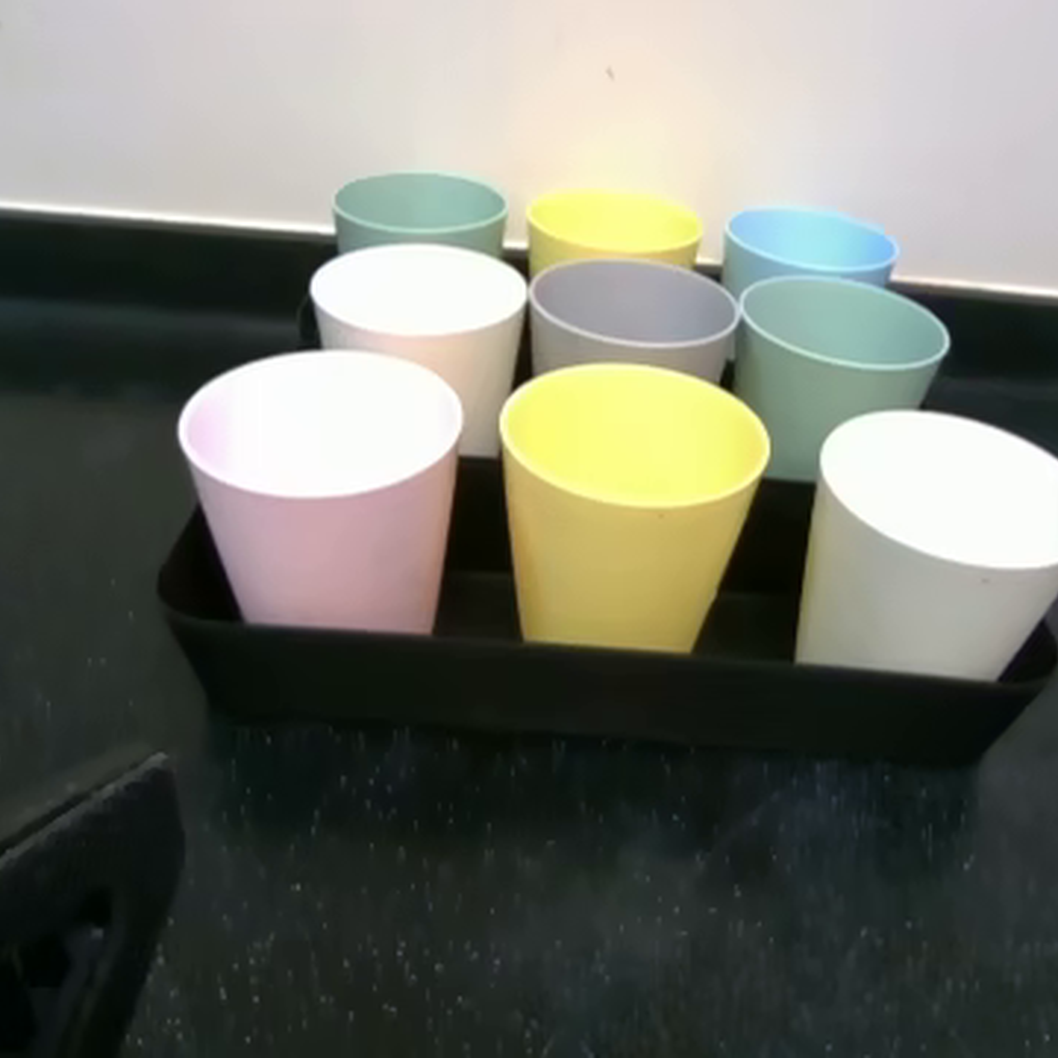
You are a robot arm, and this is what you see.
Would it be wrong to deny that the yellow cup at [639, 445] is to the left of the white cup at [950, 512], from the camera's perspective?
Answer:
yes
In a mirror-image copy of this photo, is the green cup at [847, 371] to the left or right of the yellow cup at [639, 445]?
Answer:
left
